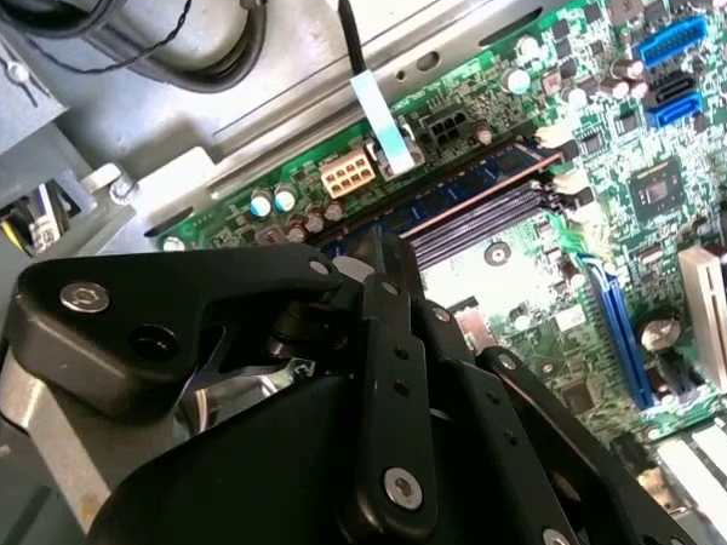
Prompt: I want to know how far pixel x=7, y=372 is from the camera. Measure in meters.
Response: It's about 0.068m away.

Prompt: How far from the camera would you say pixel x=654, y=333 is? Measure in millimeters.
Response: Close to 235mm.

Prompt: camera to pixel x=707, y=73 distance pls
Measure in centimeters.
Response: 18.2cm, roughly.

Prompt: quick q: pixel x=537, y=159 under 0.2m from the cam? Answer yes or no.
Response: yes

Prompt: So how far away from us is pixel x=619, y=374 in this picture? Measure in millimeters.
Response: 254mm.

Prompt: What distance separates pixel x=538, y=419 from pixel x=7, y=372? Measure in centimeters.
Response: Roughly 9.6cm.

